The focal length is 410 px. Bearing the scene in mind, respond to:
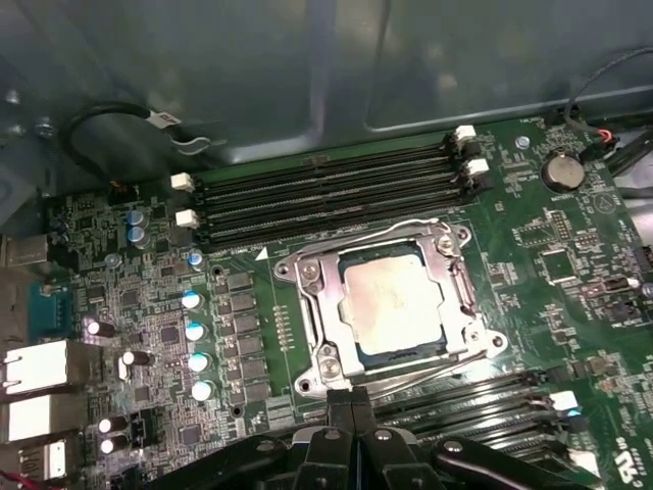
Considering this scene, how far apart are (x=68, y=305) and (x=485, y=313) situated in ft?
0.66

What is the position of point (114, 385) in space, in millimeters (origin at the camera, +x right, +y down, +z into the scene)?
(-95, 62, 182)

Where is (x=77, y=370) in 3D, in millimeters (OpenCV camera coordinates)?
(-102, 50, 165)

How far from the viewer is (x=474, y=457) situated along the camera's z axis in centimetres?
10.3

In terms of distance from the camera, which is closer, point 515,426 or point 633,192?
point 515,426

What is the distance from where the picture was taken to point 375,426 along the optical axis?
123 millimetres

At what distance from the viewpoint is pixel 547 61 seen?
0.640ft

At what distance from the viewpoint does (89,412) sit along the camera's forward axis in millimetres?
178

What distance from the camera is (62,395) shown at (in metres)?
0.16

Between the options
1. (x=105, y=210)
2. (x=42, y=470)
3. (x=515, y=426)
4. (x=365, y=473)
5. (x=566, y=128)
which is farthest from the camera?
(x=566, y=128)

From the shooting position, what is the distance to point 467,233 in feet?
0.69

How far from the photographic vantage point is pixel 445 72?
0.19 m

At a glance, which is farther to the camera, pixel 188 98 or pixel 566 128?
pixel 566 128

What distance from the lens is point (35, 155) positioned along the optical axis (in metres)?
0.16

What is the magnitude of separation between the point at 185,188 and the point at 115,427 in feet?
0.36

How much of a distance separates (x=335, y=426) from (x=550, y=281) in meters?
0.14

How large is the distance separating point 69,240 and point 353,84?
0.16 metres

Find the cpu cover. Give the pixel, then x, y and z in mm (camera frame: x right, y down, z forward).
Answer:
(327,307), at (1, 28, 191)
